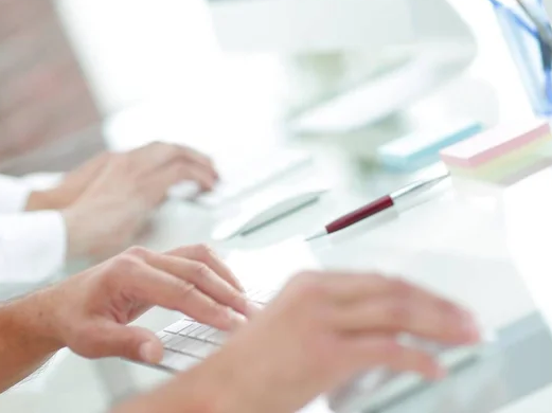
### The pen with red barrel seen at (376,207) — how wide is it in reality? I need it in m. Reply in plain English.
I'd estimate 0.01m.

